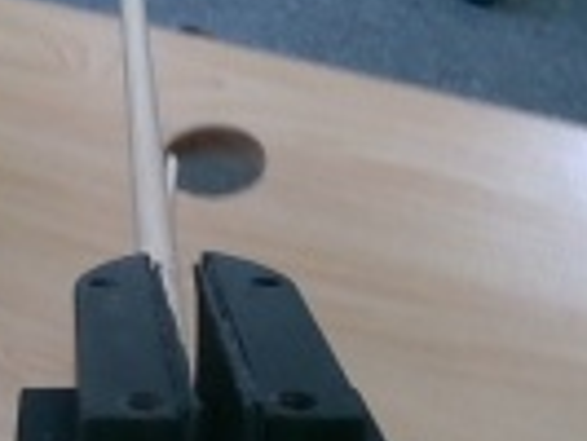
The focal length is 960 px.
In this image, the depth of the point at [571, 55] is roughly 161.1 cm.
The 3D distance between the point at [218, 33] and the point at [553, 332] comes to 129.3 cm.
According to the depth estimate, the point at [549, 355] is 39.5 cm from the camera.
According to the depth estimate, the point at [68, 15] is 54.6 cm from the camera.
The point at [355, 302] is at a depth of 40.8 cm.
